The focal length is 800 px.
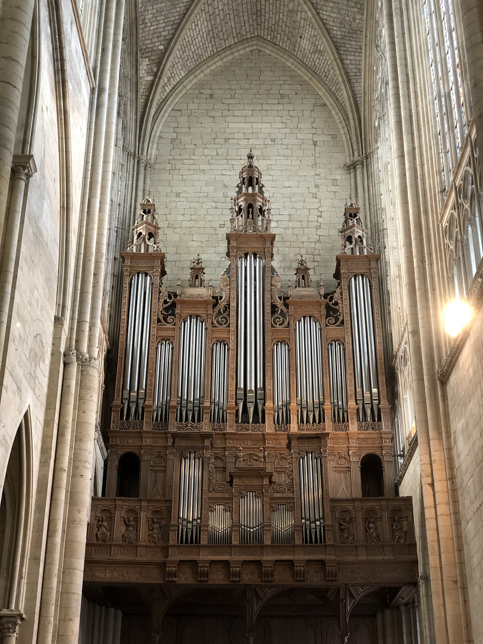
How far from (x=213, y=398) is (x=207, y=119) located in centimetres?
1023

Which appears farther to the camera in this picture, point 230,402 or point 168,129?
point 168,129

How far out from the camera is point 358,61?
24.4 meters

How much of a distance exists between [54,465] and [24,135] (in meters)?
5.31

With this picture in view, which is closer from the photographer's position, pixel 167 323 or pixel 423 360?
pixel 423 360

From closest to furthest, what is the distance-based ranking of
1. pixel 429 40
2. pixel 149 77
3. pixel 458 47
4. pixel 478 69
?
pixel 478 69 → pixel 458 47 → pixel 429 40 → pixel 149 77

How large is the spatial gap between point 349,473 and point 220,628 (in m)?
4.48

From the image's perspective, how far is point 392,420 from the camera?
1859 cm

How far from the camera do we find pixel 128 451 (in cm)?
1780

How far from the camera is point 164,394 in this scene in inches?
729

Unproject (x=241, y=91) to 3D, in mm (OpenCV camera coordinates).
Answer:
(-6, -7310, 25344)

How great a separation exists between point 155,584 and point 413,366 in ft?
20.4

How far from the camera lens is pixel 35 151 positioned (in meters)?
12.2

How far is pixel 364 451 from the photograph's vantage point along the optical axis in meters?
17.9

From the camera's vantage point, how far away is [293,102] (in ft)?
82.3

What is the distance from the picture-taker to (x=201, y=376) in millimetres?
18703

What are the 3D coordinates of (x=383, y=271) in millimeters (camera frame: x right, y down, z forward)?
(3718, -1320, 20875)

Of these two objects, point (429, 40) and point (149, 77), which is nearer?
point (429, 40)

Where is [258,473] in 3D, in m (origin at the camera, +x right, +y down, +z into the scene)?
(0.32, 2.89, 15.22)

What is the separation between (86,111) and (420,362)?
824 centimetres

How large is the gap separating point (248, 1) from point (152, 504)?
1666cm

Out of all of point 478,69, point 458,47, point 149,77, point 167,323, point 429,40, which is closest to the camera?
point 478,69

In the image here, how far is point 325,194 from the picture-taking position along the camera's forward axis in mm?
23531
